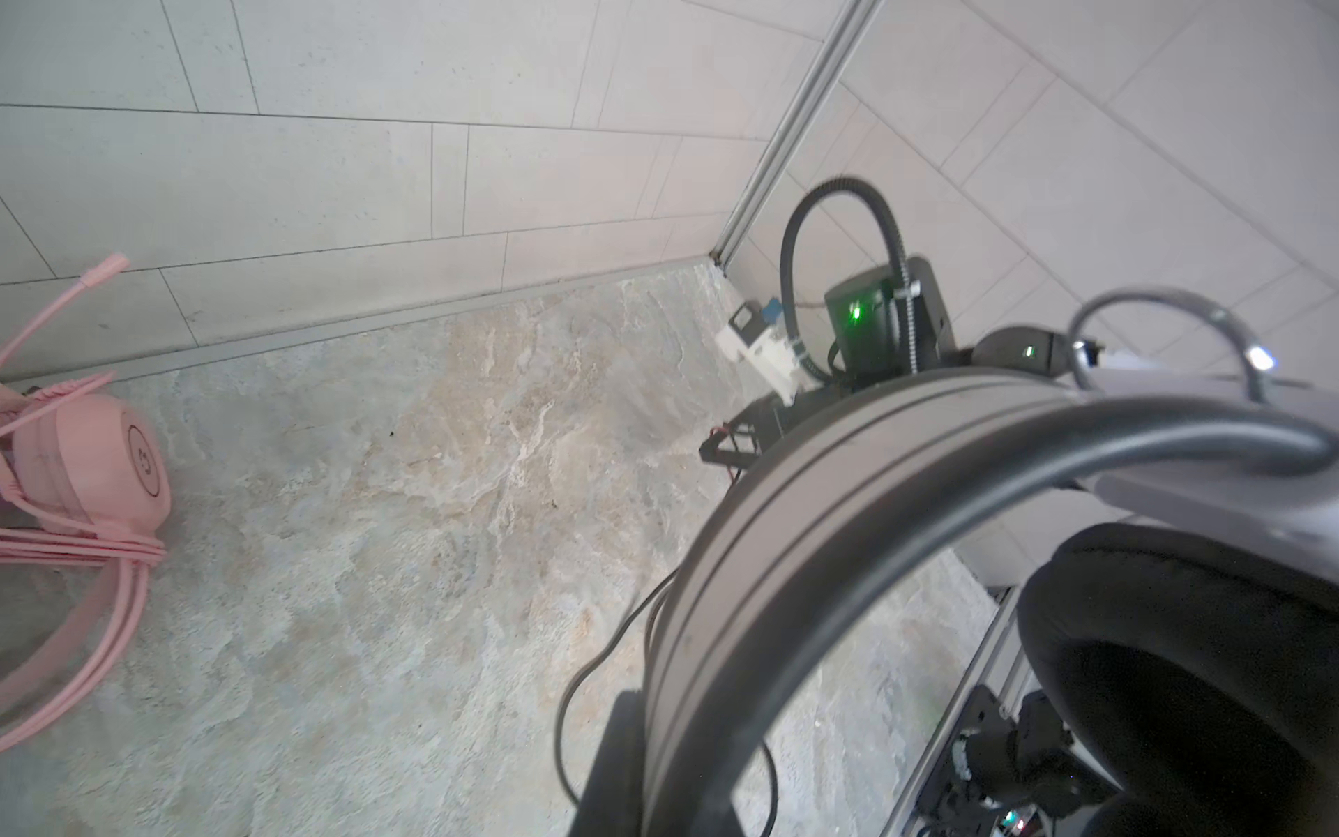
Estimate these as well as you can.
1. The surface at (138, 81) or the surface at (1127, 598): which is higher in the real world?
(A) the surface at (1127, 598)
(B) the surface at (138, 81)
A
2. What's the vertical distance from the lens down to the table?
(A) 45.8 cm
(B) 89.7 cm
A
